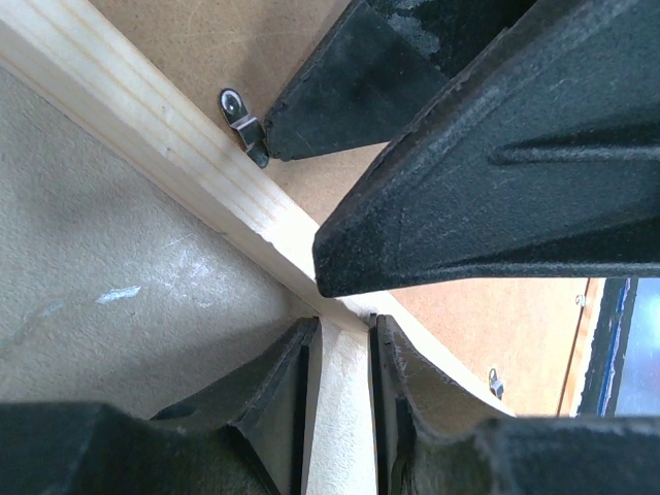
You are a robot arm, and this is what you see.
Length of the straight line joining point (439, 353) and the wood rail located at (141, 108)? approx. 0.138m
Would point (266, 171) be farther from the viewpoint than point (70, 281)? yes
Depth of the wood rail located at (141, 108) from the viewer? approx. 0.095m
